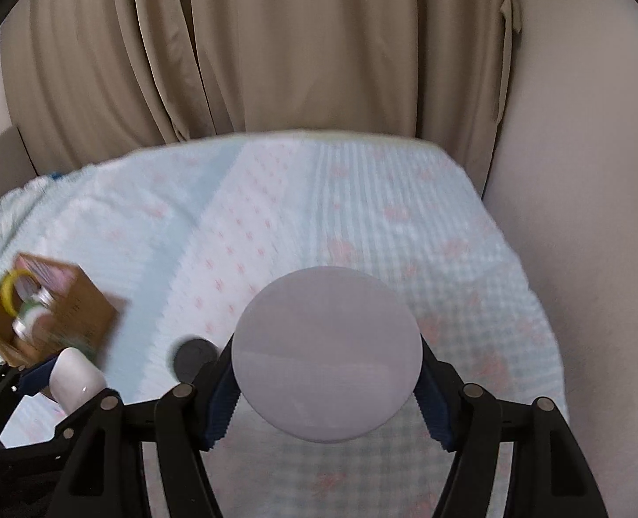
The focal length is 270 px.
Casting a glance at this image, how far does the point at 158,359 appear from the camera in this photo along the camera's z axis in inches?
10.11

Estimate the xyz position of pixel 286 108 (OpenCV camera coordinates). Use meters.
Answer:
(-0.088, -0.405, 0.644)

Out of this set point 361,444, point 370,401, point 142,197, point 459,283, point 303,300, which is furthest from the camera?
point 142,197

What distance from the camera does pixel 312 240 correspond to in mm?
367

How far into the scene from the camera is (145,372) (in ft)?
0.803

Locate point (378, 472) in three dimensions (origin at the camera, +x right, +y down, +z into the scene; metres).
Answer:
(0.050, 0.182, 0.173)

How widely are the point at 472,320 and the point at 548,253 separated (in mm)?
319

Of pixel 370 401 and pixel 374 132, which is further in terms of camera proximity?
pixel 374 132

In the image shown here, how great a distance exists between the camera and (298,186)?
1.500 ft

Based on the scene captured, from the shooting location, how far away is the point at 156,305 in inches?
12.01

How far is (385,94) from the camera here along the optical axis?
23.76 inches

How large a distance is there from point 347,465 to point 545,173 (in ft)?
1.997

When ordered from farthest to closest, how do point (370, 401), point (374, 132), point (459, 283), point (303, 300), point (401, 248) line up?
point (374, 132)
point (401, 248)
point (459, 283)
point (303, 300)
point (370, 401)

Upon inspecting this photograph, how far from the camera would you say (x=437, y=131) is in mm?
653

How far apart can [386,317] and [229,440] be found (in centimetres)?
21.6

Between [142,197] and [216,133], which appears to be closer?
[142,197]

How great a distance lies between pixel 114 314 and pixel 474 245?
52.8cm

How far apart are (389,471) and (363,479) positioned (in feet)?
0.077

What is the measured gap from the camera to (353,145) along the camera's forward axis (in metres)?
0.561

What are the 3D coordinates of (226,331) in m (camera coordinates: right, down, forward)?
(-0.102, 0.080, 0.281)

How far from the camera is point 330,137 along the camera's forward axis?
0.597 m

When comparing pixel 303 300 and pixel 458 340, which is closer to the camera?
pixel 303 300

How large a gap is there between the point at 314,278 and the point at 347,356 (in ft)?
0.102
